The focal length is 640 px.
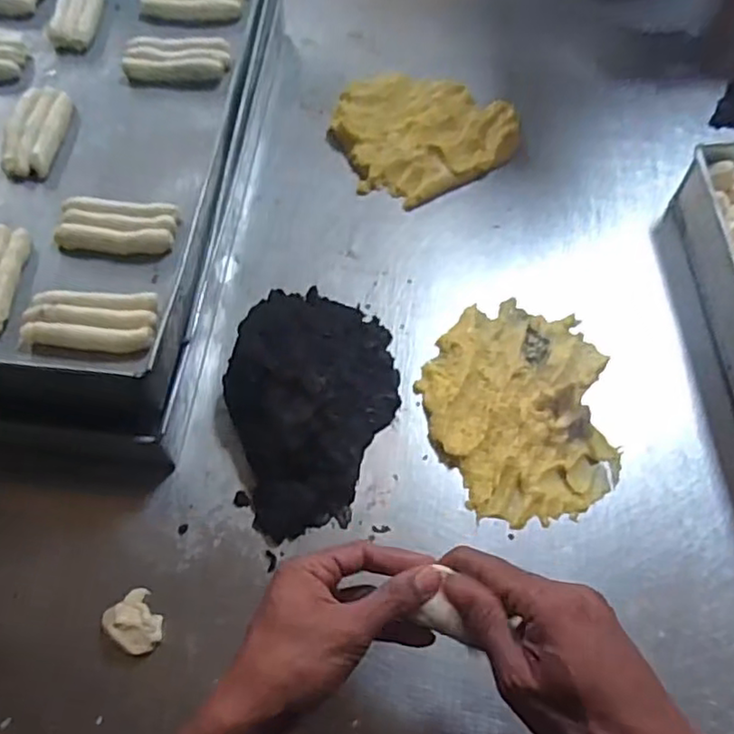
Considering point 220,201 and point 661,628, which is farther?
point 220,201

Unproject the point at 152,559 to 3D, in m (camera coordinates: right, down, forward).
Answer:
(-0.177, 0.161, 0.489)

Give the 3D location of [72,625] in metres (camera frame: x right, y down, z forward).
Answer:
(-0.231, 0.203, 0.449)

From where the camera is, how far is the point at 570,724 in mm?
288

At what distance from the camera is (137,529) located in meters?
0.506

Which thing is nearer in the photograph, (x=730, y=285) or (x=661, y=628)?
(x=661, y=628)

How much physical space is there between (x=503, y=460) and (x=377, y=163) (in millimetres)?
361

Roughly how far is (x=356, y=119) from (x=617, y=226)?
0.992ft

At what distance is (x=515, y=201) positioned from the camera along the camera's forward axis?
0.722 metres

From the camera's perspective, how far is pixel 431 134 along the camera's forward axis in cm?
75.4

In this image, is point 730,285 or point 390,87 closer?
point 730,285

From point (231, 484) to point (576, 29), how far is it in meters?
0.727

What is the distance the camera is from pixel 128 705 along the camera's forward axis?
0.427m

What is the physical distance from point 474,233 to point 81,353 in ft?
1.320

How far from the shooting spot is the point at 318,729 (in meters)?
0.420

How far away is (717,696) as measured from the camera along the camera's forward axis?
45.2 cm

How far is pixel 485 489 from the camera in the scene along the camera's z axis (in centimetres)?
53.4

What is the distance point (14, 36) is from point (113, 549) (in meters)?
0.594

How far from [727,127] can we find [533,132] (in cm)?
20.7

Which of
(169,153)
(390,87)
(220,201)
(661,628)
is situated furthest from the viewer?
(390,87)

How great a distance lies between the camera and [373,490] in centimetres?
53.3

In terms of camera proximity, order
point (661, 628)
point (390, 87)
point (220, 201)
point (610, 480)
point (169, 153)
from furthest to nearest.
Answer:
1. point (390, 87)
2. point (169, 153)
3. point (220, 201)
4. point (610, 480)
5. point (661, 628)

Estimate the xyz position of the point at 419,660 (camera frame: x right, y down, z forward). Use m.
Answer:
(0.039, 0.223, 0.450)
